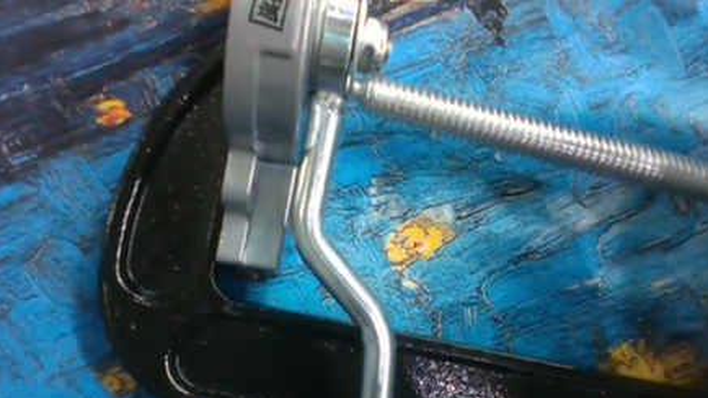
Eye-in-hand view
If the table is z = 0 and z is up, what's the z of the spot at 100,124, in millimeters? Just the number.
0
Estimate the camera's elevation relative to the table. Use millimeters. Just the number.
279
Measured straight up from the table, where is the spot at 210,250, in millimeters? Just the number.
15
